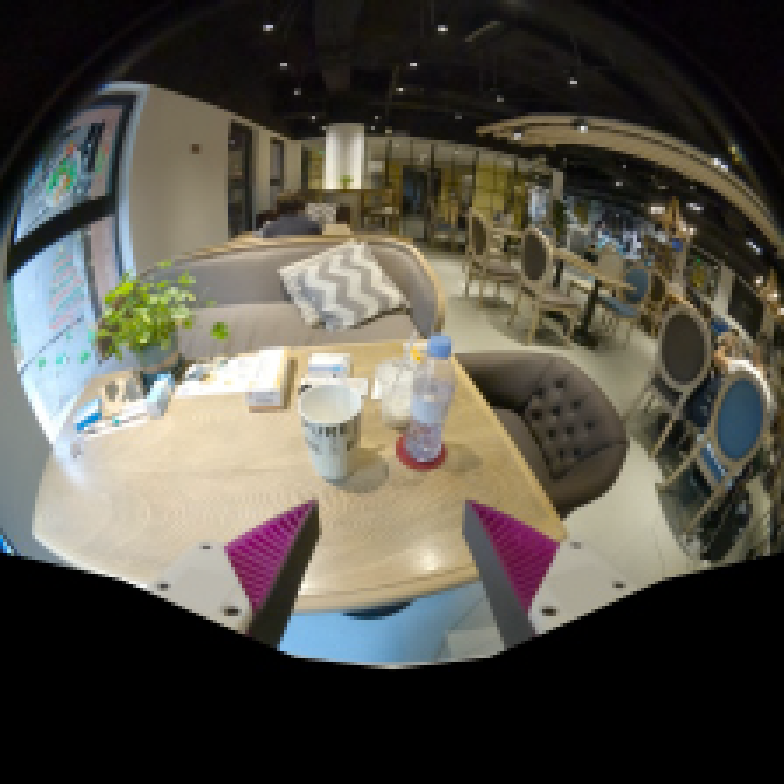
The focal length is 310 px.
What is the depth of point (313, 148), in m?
4.61
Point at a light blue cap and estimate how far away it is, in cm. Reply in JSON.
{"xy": [439, 348], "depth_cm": 39.3}
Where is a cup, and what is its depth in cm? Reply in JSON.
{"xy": [337, 435], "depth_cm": 40.2}
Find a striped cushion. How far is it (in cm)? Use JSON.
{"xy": [348, 288], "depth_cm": 133.0}
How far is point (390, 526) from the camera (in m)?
0.41
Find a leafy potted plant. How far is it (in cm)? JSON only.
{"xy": [141, 313], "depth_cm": 49.0}
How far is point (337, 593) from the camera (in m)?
0.32
